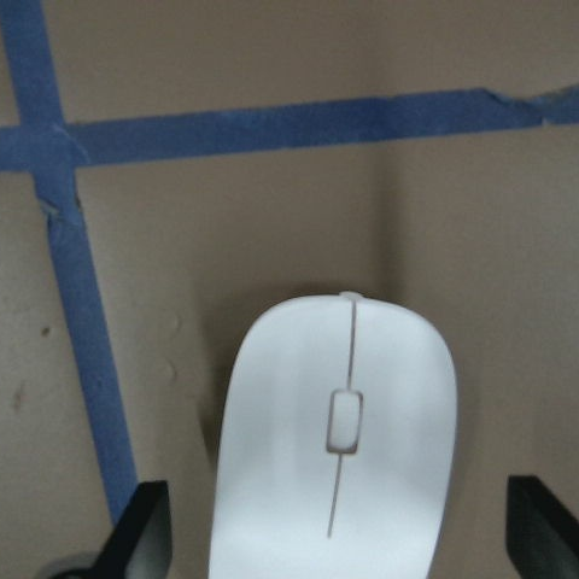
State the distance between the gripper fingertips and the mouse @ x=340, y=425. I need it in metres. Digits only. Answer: 0.036
